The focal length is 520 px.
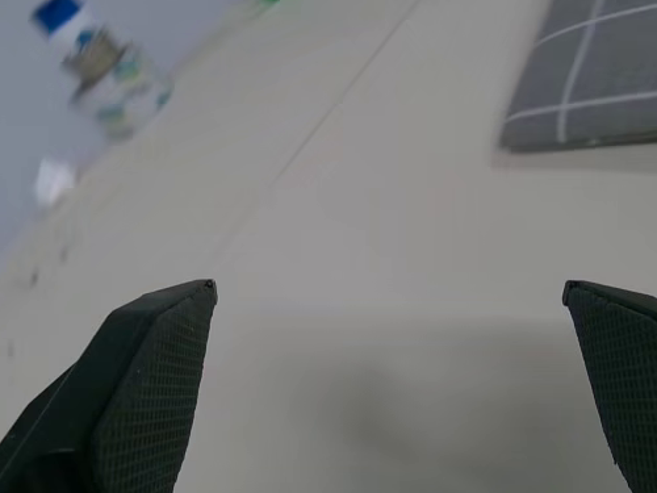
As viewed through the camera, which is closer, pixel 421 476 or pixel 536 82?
pixel 421 476

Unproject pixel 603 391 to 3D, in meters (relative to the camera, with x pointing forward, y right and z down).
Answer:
(0.088, 0.048, 0.025)

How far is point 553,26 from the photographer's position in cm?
21.2

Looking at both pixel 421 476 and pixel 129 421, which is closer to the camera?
pixel 129 421

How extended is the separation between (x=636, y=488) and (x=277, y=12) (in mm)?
531

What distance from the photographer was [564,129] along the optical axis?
0.586ft

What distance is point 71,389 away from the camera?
0.206 ft

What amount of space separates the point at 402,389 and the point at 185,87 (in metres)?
0.474

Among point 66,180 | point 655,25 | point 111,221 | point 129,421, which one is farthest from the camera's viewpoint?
point 66,180

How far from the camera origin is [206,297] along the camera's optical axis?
9.9 centimetres

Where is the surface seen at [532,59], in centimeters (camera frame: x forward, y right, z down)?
(20.8, 8.3, -7.6)

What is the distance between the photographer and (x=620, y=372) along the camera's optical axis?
8.1 cm

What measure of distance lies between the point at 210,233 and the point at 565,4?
0.678 ft

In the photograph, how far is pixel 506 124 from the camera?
199 mm

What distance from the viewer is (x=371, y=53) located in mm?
336

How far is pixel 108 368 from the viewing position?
2.56 inches

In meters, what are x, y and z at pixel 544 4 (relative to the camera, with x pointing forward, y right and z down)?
(0.245, 0.104, -0.117)

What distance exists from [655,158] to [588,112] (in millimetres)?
29

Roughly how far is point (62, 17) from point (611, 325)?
0.532m

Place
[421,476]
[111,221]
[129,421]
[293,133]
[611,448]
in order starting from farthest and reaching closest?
[111,221]
[293,133]
[421,476]
[611,448]
[129,421]

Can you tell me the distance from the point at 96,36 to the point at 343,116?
32.1cm

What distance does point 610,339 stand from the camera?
0.084 m

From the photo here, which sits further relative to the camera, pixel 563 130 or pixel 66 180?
pixel 66 180
